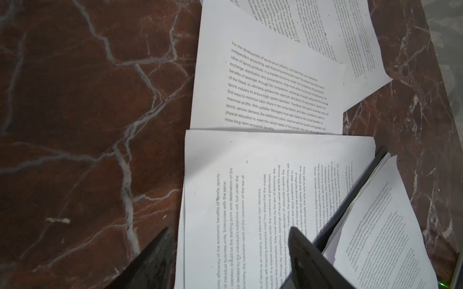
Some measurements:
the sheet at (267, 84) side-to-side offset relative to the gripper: Right by 1.7 inches
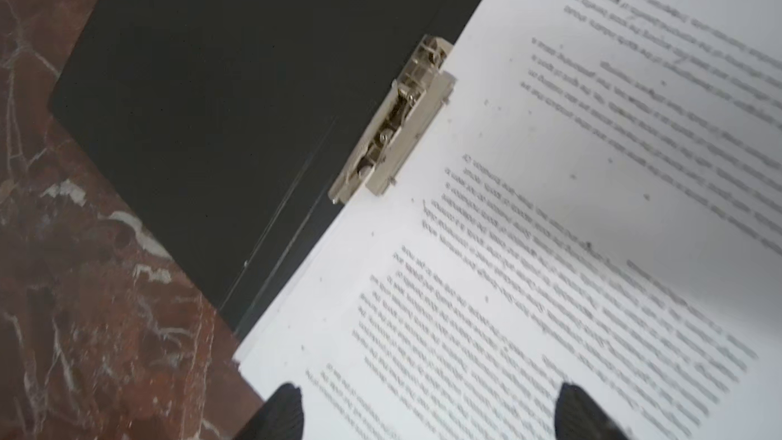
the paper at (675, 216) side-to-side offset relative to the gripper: Right by 4.4 inches
